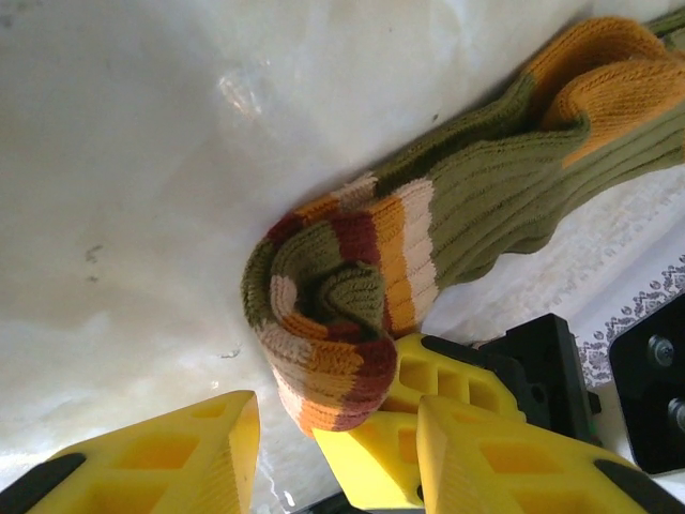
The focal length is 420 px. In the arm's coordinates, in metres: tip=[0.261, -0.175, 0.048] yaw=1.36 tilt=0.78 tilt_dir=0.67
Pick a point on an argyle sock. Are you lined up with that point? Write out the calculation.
Argyle sock: pixel (346, 275)
Where the gripper would land if lowered vertically: (256, 303)
Error right in the image ≈ 0.019 m
Error up in the image ≈ 0.011 m
Image right, in the arm's axes = (cos(yaw), sin(yaw)) = (cos(1.36), sin(1.36)) = (0.209, 0.978)
Image up, in the arm's axes = (-sin(yaw), cos(yaw)) = (-0.978, 0.209)
Move = error right × image right + error up × image up = 0.019 × (0.209, 0.978) + 0.011 × (-0.978, 0.209) = (-0.007, 0.021) m
New position = tip + move = (0.261, -0.175) + (-0.007, 0.021) = (0.254, -0.154) m
Length of the move = √((-0.007)² + 0.021²) = 0.022 m
Lined up (within 0.02 m)? 0.022 ≥ 0.02, so no
